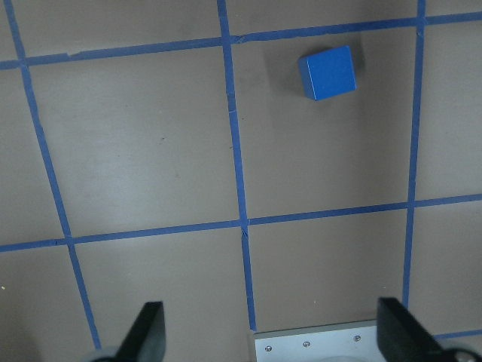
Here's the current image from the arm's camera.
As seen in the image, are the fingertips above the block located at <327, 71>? No.
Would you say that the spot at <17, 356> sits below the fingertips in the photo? Yes.
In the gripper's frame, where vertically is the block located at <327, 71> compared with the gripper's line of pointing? About 0.153 metres up.
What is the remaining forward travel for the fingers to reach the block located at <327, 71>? The block located at <327, 71> is 0.248 metres ahead.
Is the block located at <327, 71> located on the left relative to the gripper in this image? no
